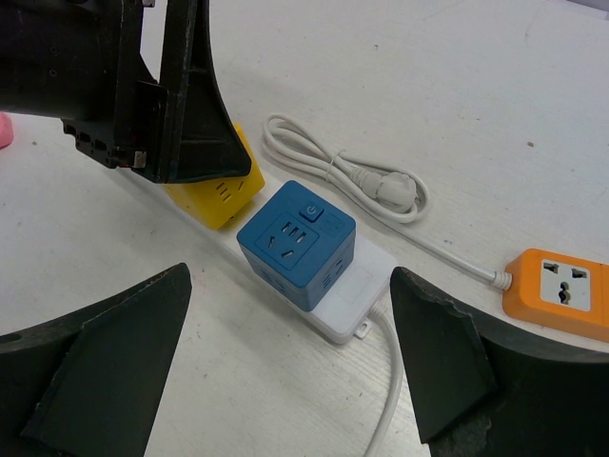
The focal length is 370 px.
I want to know how far the spot at (120, 394) is from the camera. 9.5 cm
What's the spatial distance between the spot at (112, 69) and the spot at (310, 413)? 25.3 cm
Between the spot at (310, 413) and the spot at (312, 149), which is at greater depth? The spot at (312, 149)
Which is closer to the camera if you compare the spot at (112, 69) and the spot at (510, 27)? The spot at (112, 69)
Depth check: is the spot at (282, 292) in front of the spot at (33, 367) from the camera's point of view? True or false? False
